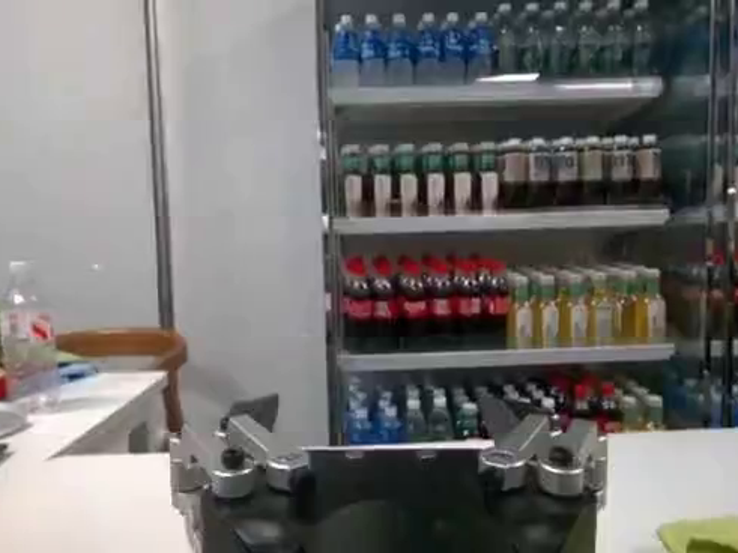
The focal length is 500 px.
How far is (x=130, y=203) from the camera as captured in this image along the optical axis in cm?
184.5

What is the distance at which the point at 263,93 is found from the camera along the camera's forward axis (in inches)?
72.25

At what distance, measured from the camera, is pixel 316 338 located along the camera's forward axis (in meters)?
1.871

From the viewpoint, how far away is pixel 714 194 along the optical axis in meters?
1.233

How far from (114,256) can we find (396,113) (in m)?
1.189

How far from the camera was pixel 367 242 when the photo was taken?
64.53 inches

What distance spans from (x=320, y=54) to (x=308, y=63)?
671 millimetres

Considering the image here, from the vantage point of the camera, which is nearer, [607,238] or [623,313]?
[623,313]

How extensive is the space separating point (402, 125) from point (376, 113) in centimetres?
18.1

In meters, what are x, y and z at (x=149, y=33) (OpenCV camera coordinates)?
(-0.810, -0.895, 1.800)

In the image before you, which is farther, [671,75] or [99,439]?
[671,75]

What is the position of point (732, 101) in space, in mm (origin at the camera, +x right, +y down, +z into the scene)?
(878, -423, 1226)

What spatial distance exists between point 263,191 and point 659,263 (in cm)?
131.6

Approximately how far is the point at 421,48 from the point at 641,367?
1.121 m

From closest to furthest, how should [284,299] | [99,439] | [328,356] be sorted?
[99,439] < [328,356] < [284,299]

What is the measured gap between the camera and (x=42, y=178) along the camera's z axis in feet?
6.023

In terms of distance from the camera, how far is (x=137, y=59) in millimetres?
1822

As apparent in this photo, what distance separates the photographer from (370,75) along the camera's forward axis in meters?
1.352

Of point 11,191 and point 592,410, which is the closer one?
point 592,410

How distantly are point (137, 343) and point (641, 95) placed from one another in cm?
166.2

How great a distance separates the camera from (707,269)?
4.093 ft

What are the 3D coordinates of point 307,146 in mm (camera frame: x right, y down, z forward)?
(-231, -482, 1842)

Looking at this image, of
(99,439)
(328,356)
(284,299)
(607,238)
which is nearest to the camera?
(99,439)
